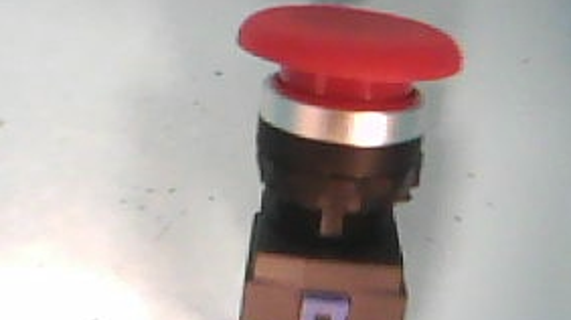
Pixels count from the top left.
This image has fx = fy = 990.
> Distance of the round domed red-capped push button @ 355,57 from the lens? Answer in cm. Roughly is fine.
15 centimetres, roughly.
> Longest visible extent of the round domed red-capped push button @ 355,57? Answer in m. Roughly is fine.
Maybe 0.04 metres.
